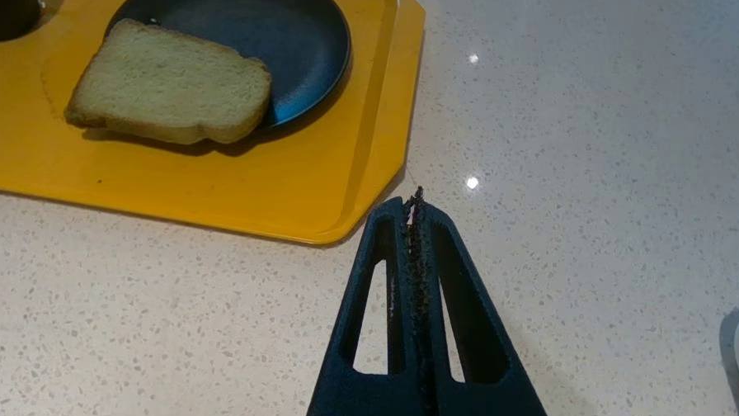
1. Along the camera axes (x right, y forward, z up), how far is the pale green bread slice from the camera in each direction? Give signed values in centimetres.
(-13.9, 39.4, 11.5)
